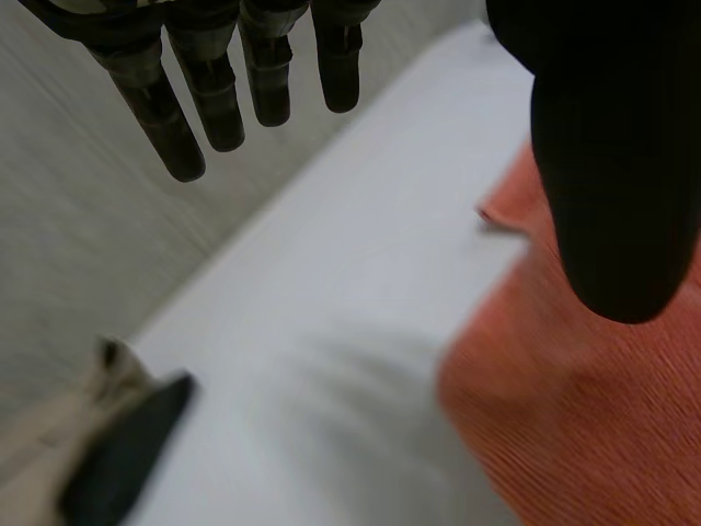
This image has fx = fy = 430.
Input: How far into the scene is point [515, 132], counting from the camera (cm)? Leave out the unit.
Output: 40.8
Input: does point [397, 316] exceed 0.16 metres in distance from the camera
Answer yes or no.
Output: yes
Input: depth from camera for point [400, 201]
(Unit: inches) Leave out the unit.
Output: 17.0
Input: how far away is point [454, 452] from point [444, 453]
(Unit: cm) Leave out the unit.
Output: 0.5
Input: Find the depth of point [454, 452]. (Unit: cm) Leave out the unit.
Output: 21.4
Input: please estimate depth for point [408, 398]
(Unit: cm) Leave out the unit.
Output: 25.0
